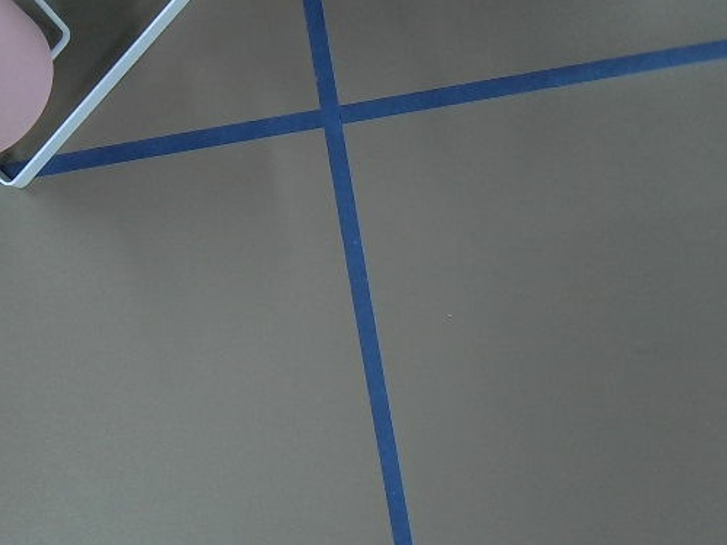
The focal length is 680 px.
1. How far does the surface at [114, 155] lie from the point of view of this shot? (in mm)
Roughly 356 mm.
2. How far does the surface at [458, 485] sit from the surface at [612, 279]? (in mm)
Roughly 139 mm.
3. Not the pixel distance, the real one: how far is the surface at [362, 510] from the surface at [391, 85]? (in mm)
Roughly 230 mm.
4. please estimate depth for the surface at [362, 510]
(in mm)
Roughly 368 mm.
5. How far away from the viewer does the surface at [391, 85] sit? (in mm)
Roughly 362 mm.
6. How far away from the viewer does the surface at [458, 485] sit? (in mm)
Roughly 371 mm.
